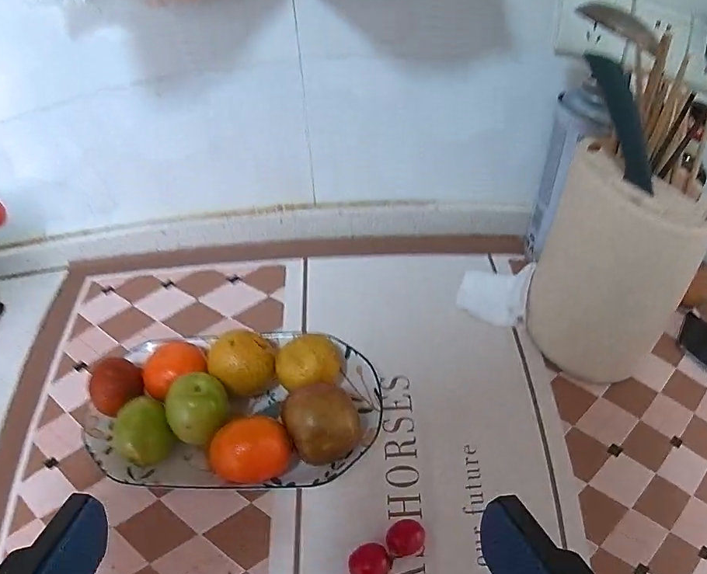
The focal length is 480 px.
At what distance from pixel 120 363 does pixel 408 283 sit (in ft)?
1.045

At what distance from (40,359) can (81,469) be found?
0.171 meters

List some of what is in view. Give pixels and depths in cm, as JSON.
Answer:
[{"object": "oval patterned plate", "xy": [109, 467], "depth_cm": 35.5}, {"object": "beige utensil holder", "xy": [617, 280], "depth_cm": 36.5}]

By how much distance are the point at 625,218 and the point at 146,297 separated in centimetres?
50.8

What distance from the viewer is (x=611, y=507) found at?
1.158 ft

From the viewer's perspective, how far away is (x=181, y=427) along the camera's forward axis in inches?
13.90

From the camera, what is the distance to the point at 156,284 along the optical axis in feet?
1.809

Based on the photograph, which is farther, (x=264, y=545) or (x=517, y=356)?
(x=517, y=356)

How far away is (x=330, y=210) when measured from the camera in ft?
1.887

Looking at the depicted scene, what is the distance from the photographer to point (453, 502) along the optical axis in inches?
14.32

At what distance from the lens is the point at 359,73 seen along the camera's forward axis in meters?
0.461

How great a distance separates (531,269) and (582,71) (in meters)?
0.236

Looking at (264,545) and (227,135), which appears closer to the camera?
(264,545)

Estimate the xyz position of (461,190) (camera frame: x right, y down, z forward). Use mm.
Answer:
(133, -120, 573)

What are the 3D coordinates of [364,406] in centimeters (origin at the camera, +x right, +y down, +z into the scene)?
(1.1, 10.4, 41.0)

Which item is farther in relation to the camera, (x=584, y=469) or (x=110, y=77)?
(x=110, y=77)

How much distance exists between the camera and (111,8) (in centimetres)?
37.4

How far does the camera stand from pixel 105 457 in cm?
36.3
